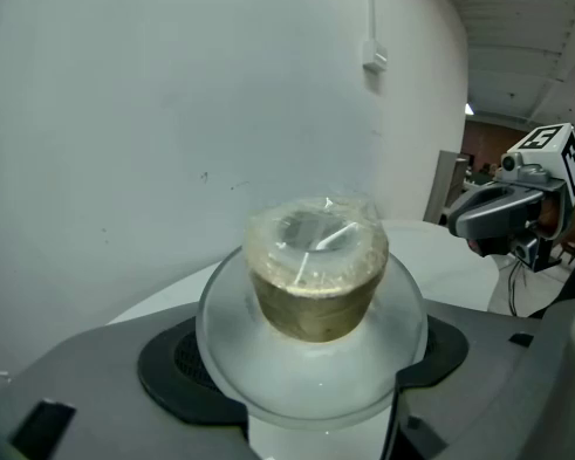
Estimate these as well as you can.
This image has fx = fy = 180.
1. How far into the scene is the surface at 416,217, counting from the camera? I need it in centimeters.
115.2 centimeters
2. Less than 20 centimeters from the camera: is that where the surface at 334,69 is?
no
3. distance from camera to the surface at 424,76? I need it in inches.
22.0 inches
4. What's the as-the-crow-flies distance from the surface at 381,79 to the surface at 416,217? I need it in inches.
41.8 inches
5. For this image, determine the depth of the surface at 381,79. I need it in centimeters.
44.9 centimeters
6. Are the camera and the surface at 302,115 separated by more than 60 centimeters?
no
